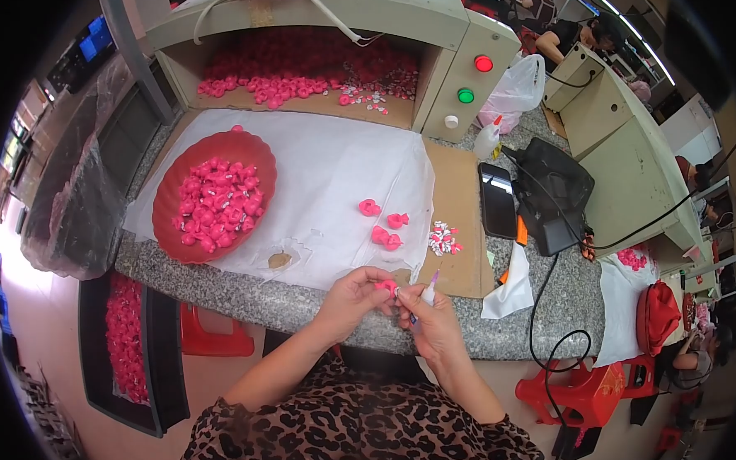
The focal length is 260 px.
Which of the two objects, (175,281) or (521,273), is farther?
(521,273)

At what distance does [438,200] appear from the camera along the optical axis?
1.468 feet

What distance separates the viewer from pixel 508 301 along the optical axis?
0.394 metres

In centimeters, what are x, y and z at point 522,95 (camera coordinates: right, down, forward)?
(38.8, -36.1, 50.0)

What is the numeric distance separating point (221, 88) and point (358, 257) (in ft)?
1.732

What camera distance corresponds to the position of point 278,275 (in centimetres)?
36.9

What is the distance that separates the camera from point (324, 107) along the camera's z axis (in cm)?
49.1

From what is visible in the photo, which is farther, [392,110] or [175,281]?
[392,110]

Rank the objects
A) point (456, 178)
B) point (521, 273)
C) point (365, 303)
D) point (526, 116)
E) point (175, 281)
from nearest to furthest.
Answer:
point (365, 303) < point (175, 281) < point (521, 273) < point (456, 178) < point (526, 116)

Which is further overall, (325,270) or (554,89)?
(554,89)

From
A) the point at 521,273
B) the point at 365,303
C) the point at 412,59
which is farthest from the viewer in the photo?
the point at 412,59

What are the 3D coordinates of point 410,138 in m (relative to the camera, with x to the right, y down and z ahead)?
(0.081, -0.182, 0.474)

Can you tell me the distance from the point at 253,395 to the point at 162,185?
410mm

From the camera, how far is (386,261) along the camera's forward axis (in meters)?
0.382

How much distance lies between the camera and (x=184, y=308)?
0.581m

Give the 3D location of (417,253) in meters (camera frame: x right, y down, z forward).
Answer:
(0.077, 0.036, 0.394)

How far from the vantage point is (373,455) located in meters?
0.163

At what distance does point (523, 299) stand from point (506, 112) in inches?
17.48

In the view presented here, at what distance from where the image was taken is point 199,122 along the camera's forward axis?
464mm

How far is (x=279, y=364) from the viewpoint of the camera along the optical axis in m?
0.285

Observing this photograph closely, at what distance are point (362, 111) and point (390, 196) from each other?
0.206 m

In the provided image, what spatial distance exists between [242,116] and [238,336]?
887 mm

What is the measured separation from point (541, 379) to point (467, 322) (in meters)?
1.007
